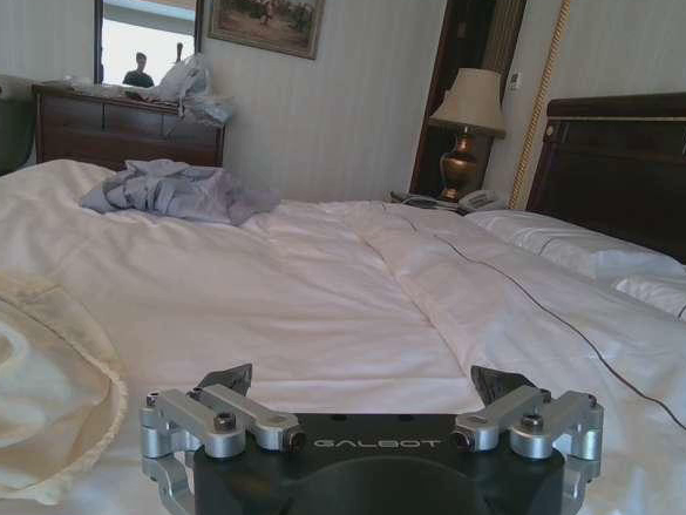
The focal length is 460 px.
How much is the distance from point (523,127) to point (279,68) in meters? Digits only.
1.93
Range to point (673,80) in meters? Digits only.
1.63
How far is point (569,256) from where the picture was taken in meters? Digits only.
1.45
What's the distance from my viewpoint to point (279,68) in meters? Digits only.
3.52
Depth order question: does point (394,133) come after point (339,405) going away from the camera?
yes
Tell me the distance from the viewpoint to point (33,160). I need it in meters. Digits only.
3.33
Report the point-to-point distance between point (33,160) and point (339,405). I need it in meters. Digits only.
3.72
